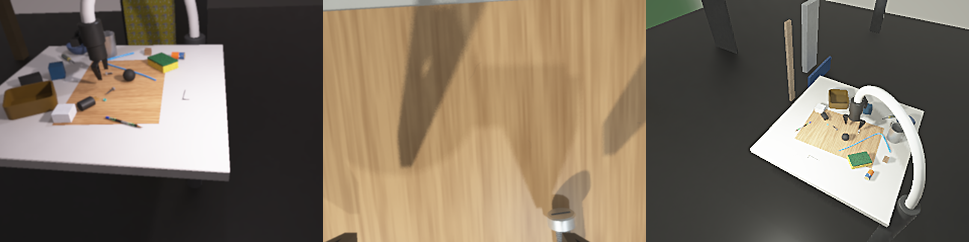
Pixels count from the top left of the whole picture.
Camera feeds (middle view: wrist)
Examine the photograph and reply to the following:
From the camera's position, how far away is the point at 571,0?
123 mm

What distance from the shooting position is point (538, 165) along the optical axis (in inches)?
5.21

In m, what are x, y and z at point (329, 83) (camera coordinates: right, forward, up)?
(-0.060, 0.125, 0.015)

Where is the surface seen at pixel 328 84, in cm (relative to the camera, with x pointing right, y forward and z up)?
(-6.1, 12.5, 1.4)

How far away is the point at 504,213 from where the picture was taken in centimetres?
13.5

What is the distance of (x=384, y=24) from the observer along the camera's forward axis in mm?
122

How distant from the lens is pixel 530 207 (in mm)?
135

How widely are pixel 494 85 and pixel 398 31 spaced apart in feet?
0.14

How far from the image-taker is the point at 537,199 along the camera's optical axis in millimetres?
135

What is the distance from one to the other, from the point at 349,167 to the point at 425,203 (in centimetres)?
3.4

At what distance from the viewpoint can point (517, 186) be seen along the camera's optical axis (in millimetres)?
134

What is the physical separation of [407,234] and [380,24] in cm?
8.6

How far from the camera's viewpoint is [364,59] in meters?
0.12

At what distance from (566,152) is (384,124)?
2.92 inches

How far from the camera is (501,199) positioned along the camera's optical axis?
13.4 centimetres

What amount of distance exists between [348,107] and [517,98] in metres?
0.07

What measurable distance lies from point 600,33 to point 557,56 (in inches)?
0.74

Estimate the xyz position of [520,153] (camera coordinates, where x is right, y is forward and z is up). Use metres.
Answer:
(0.015, 0.131, -0.013)
